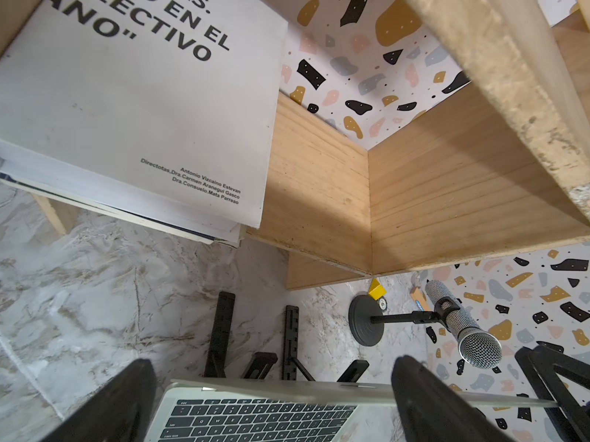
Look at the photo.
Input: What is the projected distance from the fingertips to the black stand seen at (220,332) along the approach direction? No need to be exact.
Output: That'd be 236 millimetres.
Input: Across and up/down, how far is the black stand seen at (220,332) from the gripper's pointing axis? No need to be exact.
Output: It's 93 millimetres left and 241 millimetres down.
